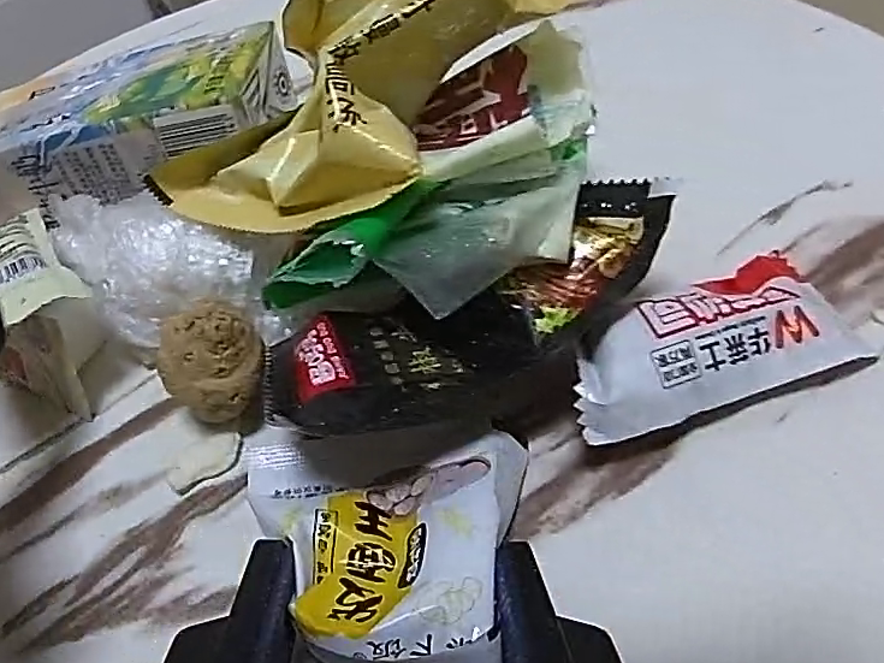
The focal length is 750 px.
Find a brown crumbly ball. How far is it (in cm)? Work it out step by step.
Pixel: (212, 357)
Edges: (203, 424), (217, 301)
Apparent size = √((217 − 203)² + (424 − 301)²) = 124 px
True size ≈ 2.6 cm
Distance = focal length × true size ÷ apparent size = 750 × 2.6 ÷ 124 = 15.7 cm
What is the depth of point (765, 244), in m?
0.161
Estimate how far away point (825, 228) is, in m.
0.161
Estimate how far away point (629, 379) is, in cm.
12.8
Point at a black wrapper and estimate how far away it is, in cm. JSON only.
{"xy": [404, 376], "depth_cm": 13.5}
